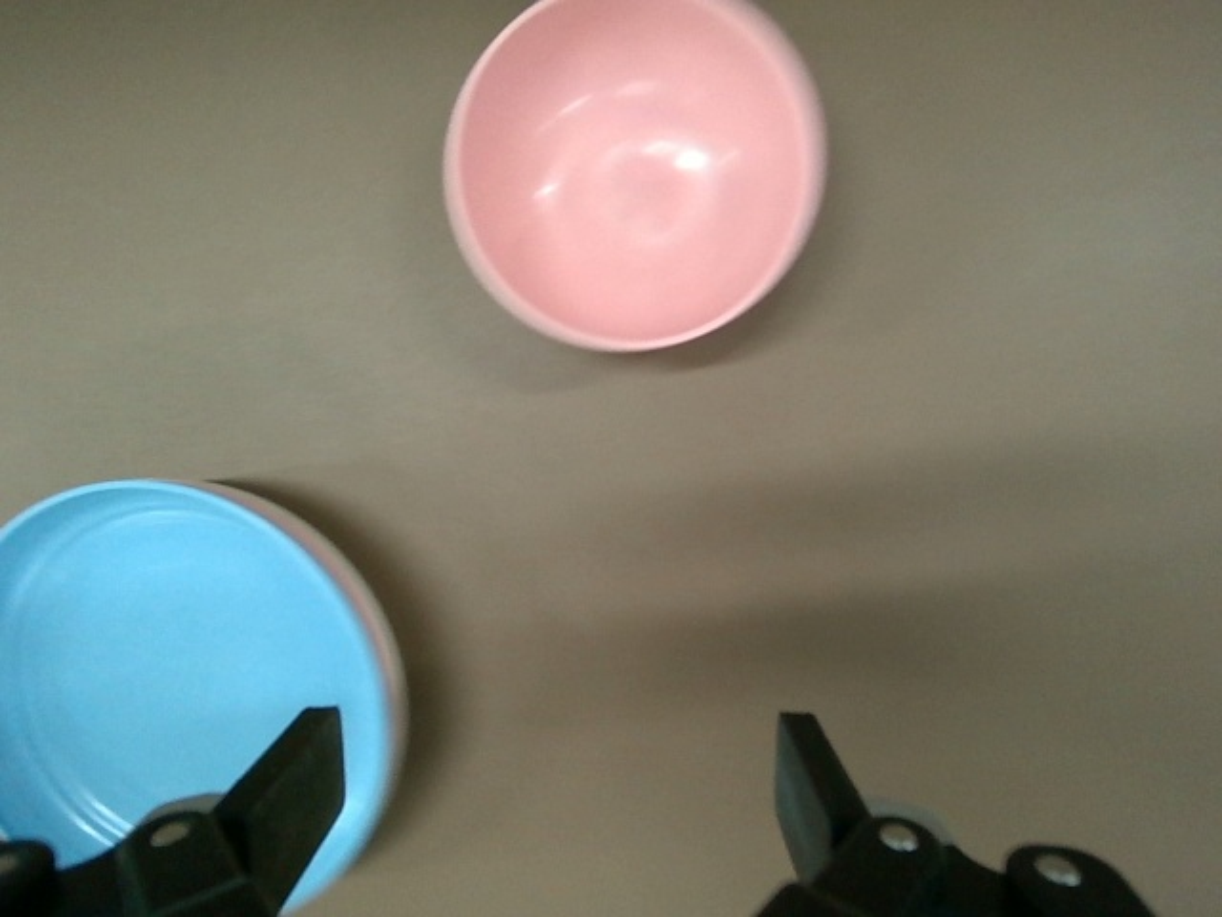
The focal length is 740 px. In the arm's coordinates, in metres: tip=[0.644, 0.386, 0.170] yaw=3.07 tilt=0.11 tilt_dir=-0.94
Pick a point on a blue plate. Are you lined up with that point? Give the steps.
Blue plate: at (176, 616)
Going straight down, the gripper lands at: (615, 579)
Gap right in the image ≈ -0.198 m
Gap up in the image ≈ -0.014 m
Image right, in the arm's axes = (cos(yaw), sin(yaw)) = (cos(3.07), sin(3.07)) = (-0.997, 0.072)
Image up, in the arm's axes = (-sin(yaw), cos(yaw)) = (-0.072, -0.997)
Move = gap right × image right + gap up × image up = -0.198 × (-0.997, 0.072) + (-0.014) × (-0.072, -0.997) = (0.198, 0.000) m
Goal = tip + move = (0.644, 0.386) + (0.198, 0.000) = (0.842, 0.386) m
Length of the move = √(0.198² + 0.000²) = 0.198 m
Lined up (within 0.02 m)? 0.198 ≥ 0.02, so no
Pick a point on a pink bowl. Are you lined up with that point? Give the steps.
Pink bowl: at (638, 151)
Going straight down, the gripper lands at: (615, 579)
Gap right in the image ≈ 0.014 m
Gap up in the image ≈ 0.185 m
Image right, in the arm's axes = (cos(yaw), sin(yaw)) = (cos(3.07), sin(3.07)) = (-0.997, 0.072)
Image up, in the arm's axes = (-sin(yaw), cos(yaw)) = (-0.072, -0.997)
Move = gap right × image right + gap up × image up = 0.014 × (-0.997, 0.072) + 0.185 × (-0.072, -0.997) = (-0.027, -0.183) m
Goal = tip + move = (0.644, 0.386) + (-0.027, -0.183) = (0.617, 0.203) m
Length of the move = √((-0.027)² + (-0.183)²) = 0.185 m
Lined up (within 0.02 m)? 0.185 ≥ 0.02, so no
